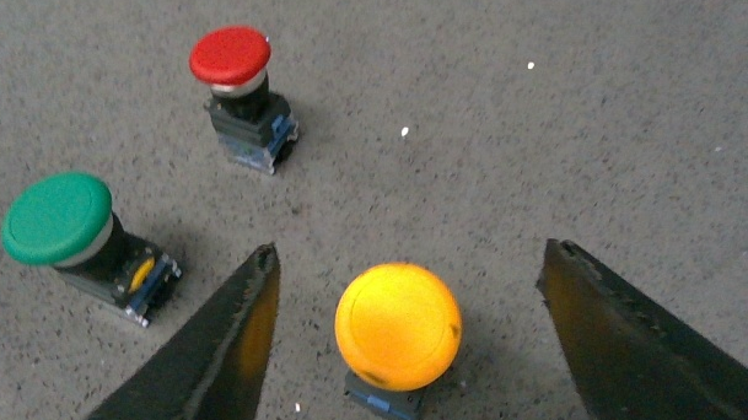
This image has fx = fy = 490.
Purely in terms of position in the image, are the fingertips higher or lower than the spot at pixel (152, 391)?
higher
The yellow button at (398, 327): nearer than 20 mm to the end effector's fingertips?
no
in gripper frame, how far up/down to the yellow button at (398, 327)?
50 mm down
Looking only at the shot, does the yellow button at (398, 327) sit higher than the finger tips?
no
